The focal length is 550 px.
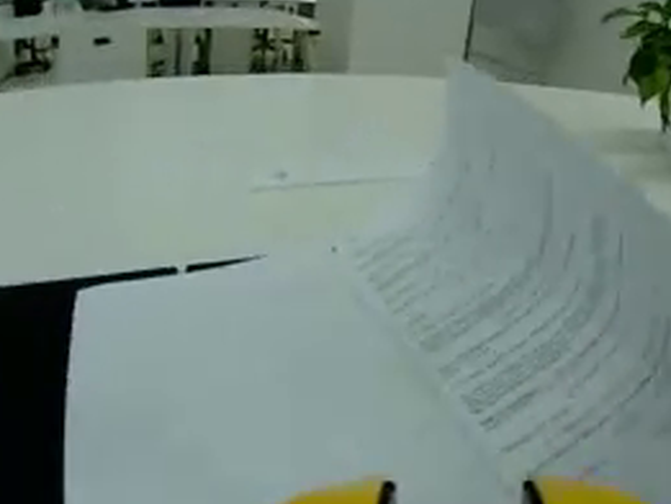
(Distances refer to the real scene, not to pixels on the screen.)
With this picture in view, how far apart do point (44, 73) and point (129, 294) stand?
5.506m

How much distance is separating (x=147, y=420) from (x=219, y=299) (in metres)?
0.106

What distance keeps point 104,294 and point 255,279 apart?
105 mm

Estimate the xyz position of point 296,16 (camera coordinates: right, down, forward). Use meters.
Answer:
(-0.239, -1.184, 2.584)

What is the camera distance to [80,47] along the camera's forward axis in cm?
200.0

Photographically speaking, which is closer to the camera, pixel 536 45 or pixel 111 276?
pixel 111 276

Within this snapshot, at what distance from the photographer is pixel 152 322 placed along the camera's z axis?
1.030ft

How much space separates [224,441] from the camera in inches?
9.28

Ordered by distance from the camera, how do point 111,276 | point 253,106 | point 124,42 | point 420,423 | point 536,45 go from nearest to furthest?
point 420,423
point 111,276
point 253,106
point 124,42
point 536,45

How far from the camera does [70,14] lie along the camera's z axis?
244.7 centimetres

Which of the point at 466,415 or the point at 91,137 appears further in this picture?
the point at 91,137

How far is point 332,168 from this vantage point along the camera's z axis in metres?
0.573

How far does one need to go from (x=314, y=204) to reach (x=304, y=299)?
6.43 inches

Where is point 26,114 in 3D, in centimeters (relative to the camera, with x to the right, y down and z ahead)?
(-50.5, -20.5, 74.5)

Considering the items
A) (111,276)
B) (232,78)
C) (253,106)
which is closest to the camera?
(111,276)

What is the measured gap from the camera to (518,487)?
0.207 meters

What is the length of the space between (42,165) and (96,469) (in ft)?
1.451

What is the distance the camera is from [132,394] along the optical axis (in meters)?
0.261

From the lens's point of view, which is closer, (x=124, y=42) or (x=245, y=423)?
(x=245, y=423)

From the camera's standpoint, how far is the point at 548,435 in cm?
22.1

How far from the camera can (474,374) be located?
27.0 centimetres

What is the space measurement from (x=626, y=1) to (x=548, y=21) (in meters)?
0.536

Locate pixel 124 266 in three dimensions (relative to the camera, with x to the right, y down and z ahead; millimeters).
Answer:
(-155, 11, 375)
